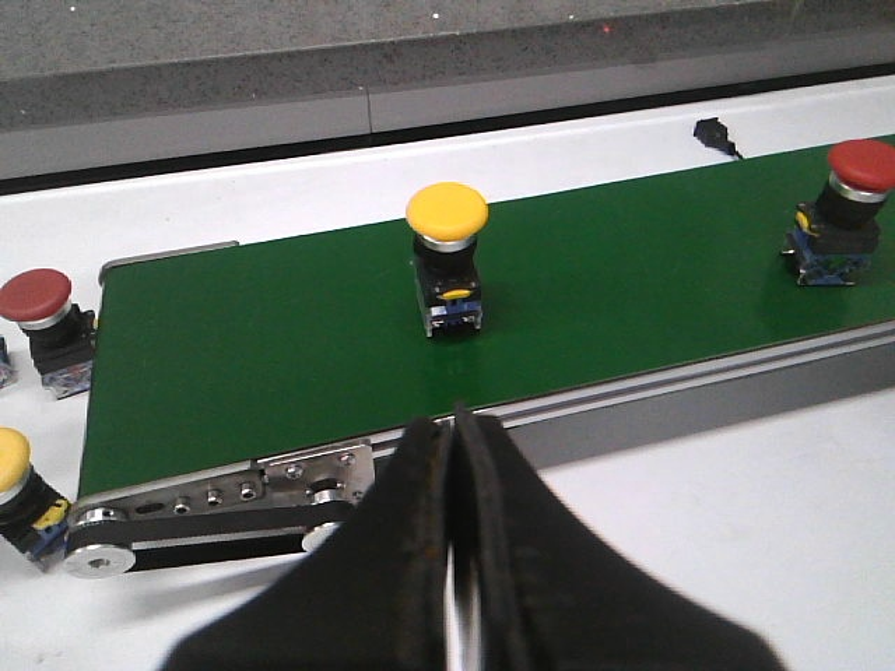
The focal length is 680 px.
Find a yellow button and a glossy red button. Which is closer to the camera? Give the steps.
Yellow button: at (449, 210), depth ≈ 30.3 cm
Glossy red button: at (35, 294), depth ≈ 37.6 cm
Comparison: 30.3 < 37.6
Answer: yellow button
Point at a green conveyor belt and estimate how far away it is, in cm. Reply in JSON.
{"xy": [269, 348], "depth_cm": 35.6}
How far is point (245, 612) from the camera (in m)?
0.063
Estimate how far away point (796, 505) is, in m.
0.368
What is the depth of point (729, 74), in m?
0.644
